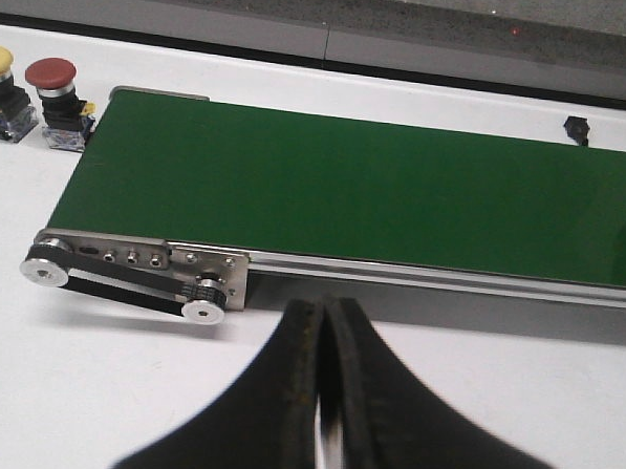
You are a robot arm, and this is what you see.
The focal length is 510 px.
Q: Guess how far the spot at pixel (50, 455) is from the lens.
A) 465mm
B) 702mm
C) 309mm
A: C) 309mm
Q: How far is the red button at (55, 86) away from the spot at pixel (509, 290)?
A) 378mm
B) 554mm
A: A) 378mm
Q: How do the spot at pixel (143, 439) and the spot at pixel (459, 152) compare, which is closer to the camera?
A) the spot at pixel (143, 439)
B) the spot at pixel (459, 152)
A: A) the spot at pixel (143, 439)
